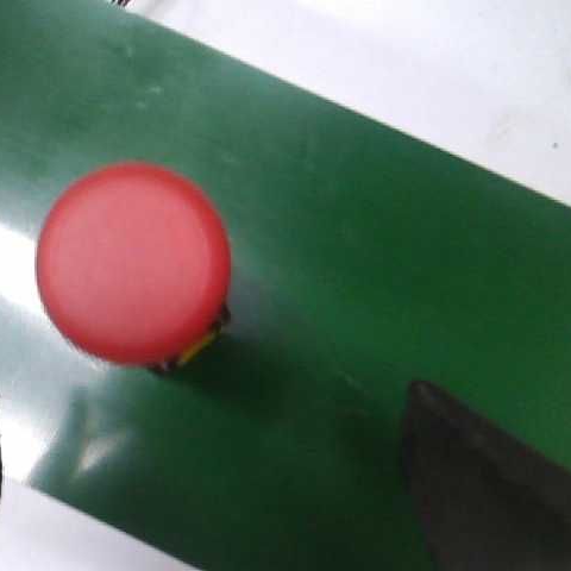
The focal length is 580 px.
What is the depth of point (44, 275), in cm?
8.5
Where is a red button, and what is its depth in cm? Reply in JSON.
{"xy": [135, 258], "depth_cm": 8.5}
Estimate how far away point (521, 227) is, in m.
0.193
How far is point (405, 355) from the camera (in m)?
0.187
